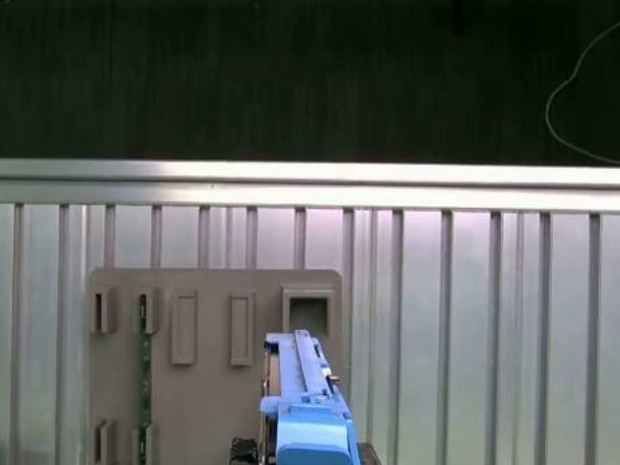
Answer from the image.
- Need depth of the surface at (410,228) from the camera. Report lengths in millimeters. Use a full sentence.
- The range from the camera to the surface at (410,228) is 442 mm.
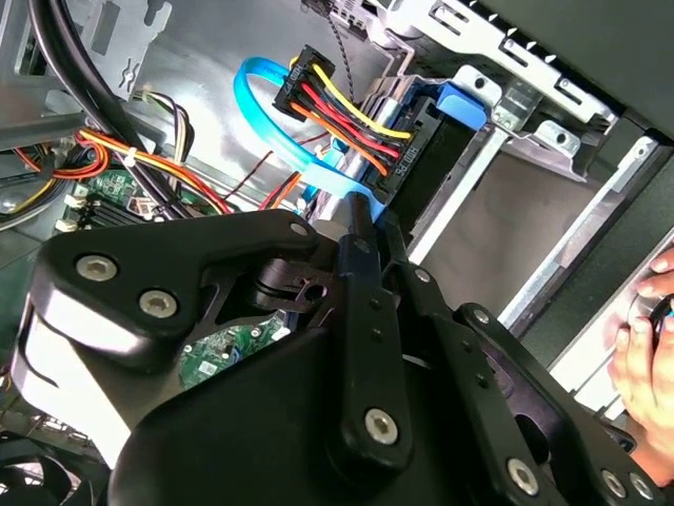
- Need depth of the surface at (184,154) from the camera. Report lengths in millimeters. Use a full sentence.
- The range from the camera to the surface at (184,154) is 238 mm.
